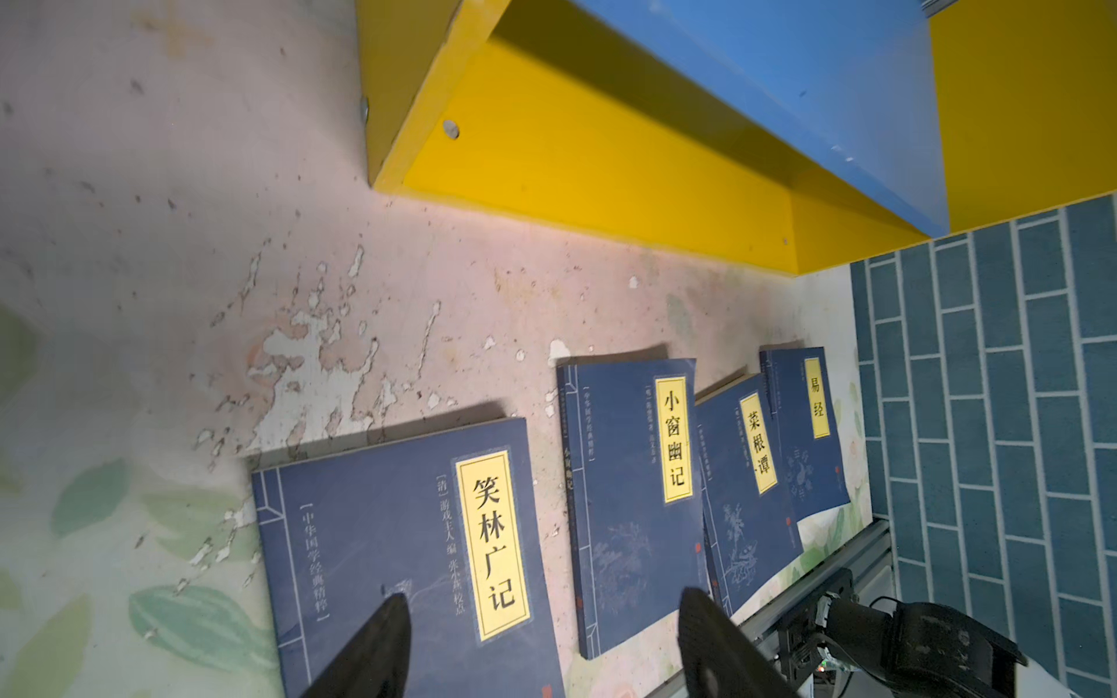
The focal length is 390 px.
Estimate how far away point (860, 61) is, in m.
0.238
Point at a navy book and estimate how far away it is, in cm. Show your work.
Position in the image: (409, 517)
Edges: (270, 595), (540, 556)
Span in pixels = sqrt((540 - 270)**2 + (595 - 556)**2) = 273 px
True span ~ 13.1 cm
Distance from the camera = focal length * true span / span in pixels = 390 * 13.1 / 273 = 18.7 cm
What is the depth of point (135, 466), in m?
0.149
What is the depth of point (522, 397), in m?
0.254
